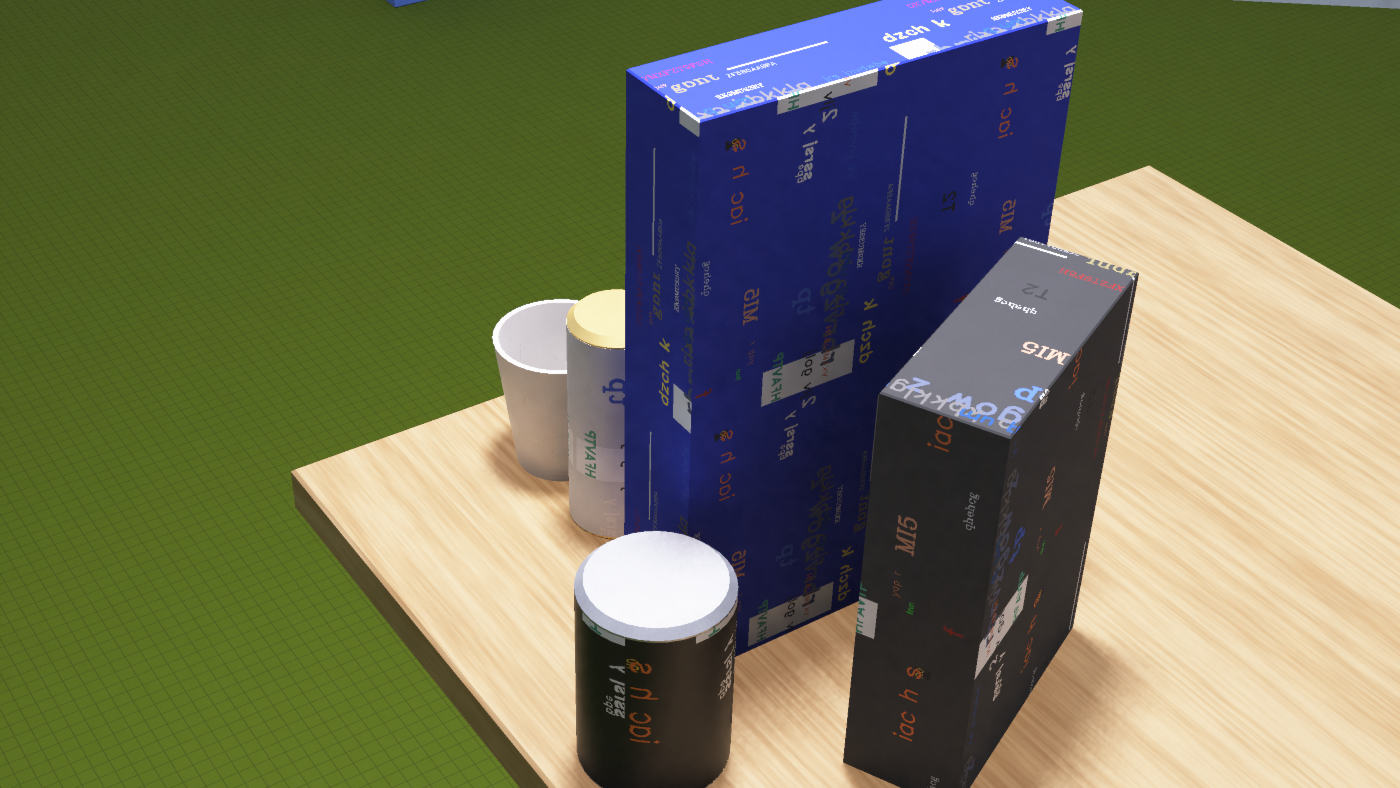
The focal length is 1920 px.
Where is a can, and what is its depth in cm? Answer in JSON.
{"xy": [654, 661], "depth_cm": 84.2}
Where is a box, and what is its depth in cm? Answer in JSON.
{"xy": [816, 264], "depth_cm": 86.6}
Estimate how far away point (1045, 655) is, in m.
0.967
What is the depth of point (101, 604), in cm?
239.7
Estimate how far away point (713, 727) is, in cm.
88.3
